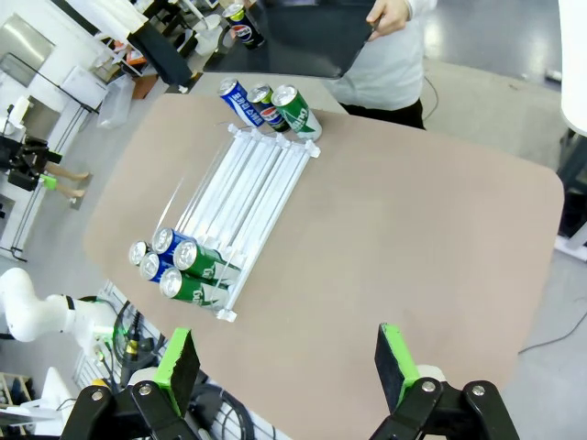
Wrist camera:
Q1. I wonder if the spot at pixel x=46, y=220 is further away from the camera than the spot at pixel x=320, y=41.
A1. Yes.

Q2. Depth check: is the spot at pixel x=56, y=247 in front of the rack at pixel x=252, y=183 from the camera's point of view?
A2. No.

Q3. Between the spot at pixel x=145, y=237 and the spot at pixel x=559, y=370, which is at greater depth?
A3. The spot at pixel x=559, y=370.

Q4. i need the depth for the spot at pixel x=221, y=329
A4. 62.2cm.

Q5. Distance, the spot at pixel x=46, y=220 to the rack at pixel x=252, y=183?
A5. 381.8cm.

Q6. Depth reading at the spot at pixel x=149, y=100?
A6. 280.3cm.

